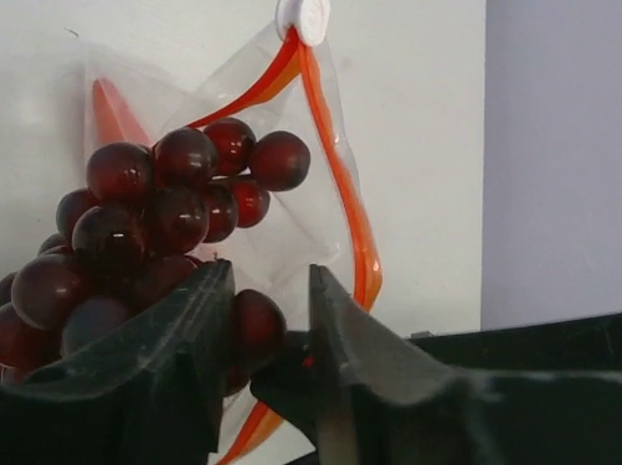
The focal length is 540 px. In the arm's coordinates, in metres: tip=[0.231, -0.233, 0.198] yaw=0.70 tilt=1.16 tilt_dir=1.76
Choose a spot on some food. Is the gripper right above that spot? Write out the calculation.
Food: pixel (168, 197)
Where the gripper would land: (4, 254)
Offset right in the image ≈ -0.017 m, after correcting for the viewing angle (in raw pixels, the point is right of the landing spot)
Offset up in the image ≈ 0.021 m
Image right, in the arm's axes = (cos(yaw), sin(yaw)) = (cos(0.70), sin(0.70)) = (0.765, 0.644)
Image up, in the arm's axes = (-sin(yaw), cos(yaw)) = (-0.644, 0.765)
Move = offset right × image right + offset up × image up = -0.017 × (0.765, 0.644) + 0.021 × (-0.644, 0.765) = (-0.027, 0.005) m
Goal = tip + move = (0.231, -0.233) + (-0.027, 0.005) = (0.204, -0.228) m
Distance to move = √((-0.027)² + 0.005²) = 0.027 m
Lined up (within 0.02 m)? 0.027 ≥ 0.02, so no
